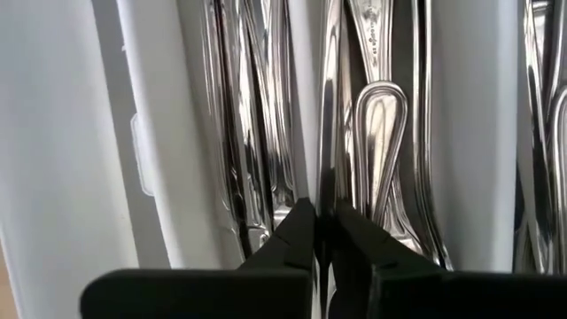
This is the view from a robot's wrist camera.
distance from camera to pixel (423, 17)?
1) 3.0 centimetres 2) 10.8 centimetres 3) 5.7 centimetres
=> 2
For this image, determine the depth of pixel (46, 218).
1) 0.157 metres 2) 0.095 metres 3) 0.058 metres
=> 1
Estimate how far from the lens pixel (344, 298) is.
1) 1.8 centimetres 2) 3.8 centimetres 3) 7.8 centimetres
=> 3
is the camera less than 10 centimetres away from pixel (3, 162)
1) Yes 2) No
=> 2
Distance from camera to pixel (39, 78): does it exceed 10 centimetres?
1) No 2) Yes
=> 2
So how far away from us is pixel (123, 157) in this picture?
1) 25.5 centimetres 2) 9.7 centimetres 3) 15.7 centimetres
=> 3
